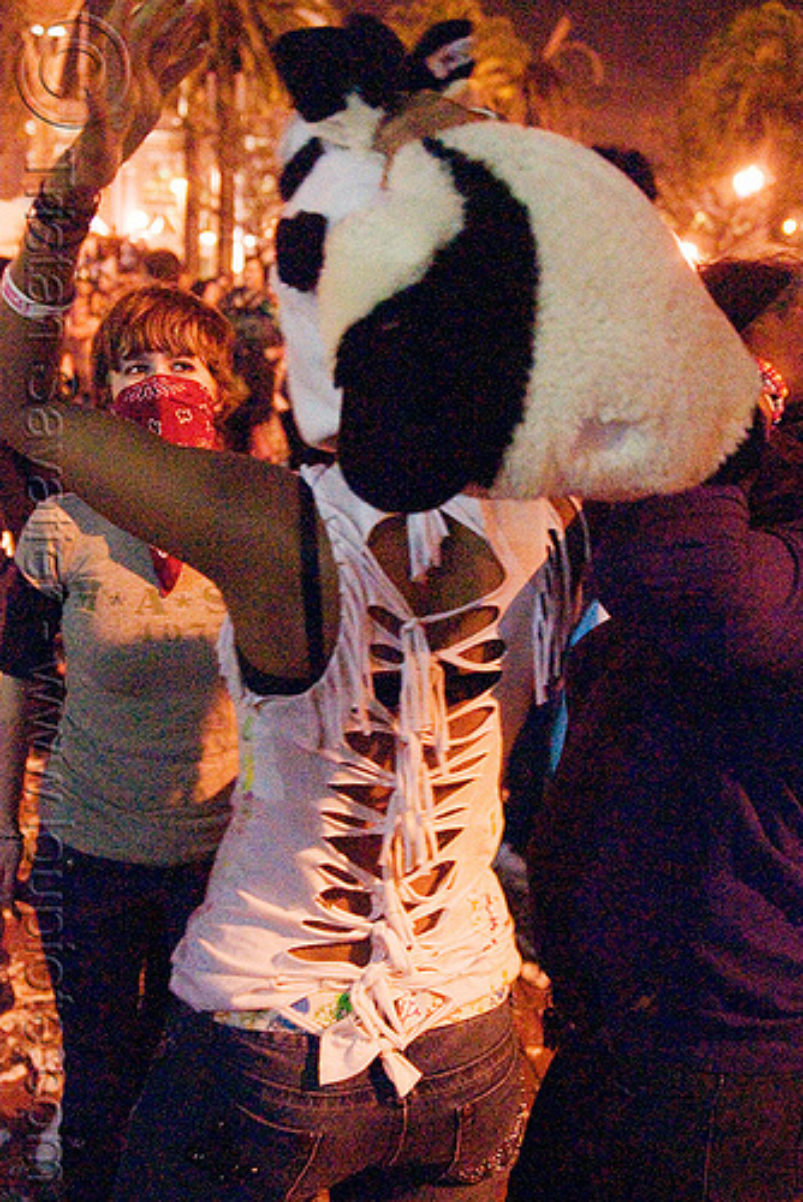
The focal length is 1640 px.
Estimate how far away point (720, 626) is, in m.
1.264
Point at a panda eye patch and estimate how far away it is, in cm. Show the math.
Position in the image: (301, 251)
Edge pixels: (299, 289), (304, 212)
Apparent span = sqrt((304 - 299)^2 + (289 - 212)^2) = 77 px
True span ≈ 5.6 cm
Depth = focal length * true span / apparent span = 1640 * 5.6 / 77 = 119.3 cm
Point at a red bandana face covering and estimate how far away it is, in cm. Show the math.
Position in the image: (174, 426)
Edge pixels: (169, 376), (171, 587)
Apparent span = sqrt((171 - 169)^2 + (587 - 376)^2) = 211 px
True span ≈ 25.5 cm
Depth = focal length * true span / apparent span = 1640 * 25.5 / 211 = 198.2 cm
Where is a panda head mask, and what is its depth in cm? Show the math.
Position in the image: (518, 328)
Edge pixels: (325, 227), (739, 438)
Apparent span = sqrt((739 - 325)^2 + (438 - 227)^2) = 465 px
True span ≈ 31.0 cm
Depth = focal length * true span / apparent span = 1640 * 31.0 / 465 = 109.3 cm
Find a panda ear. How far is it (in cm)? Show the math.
Position in the image: (340, 66)
Edge pixels: (280, 73), (402, 58)
Apparent span = sqrt((402 - 280)^2 + (73 - 58)^2) = 123 px
True span ≈ 9.2 cm
Depth = focal length * true span / apparent span = 1640 * 9.2 / 123 = 122.7 cm
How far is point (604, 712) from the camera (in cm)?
144.5
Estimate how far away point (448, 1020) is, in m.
1.379
